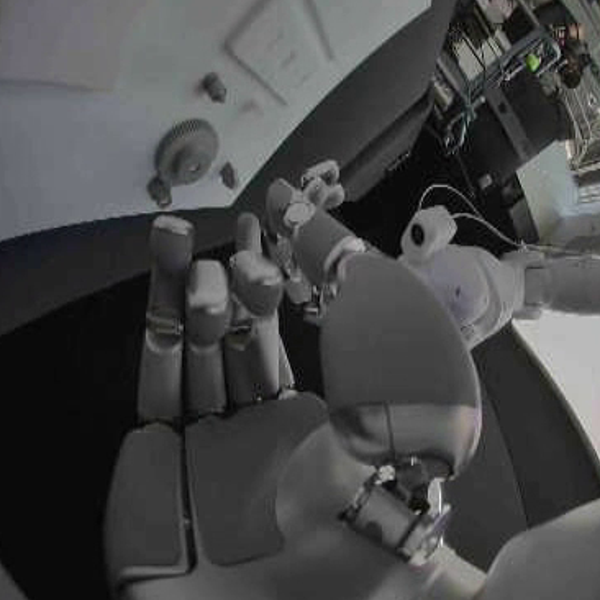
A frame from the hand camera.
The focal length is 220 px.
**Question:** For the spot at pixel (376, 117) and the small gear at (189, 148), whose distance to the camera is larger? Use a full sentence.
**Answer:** Of the spot at pixel (376, 117) and the small gear at (189, 148), the more distant from the viewpoint is the spot at pixel (376, 117).

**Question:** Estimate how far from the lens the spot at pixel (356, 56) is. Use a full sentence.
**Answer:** The distance between the camera and the spot at pixel (356, 56) comes out to 19.3 cm.

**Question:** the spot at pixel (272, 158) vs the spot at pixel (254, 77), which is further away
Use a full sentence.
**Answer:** Of the spot at pixel (272, 158) and the spot at pixel (254, 77), the more distant from the viewpoint is the spot at pixel (272, 158).

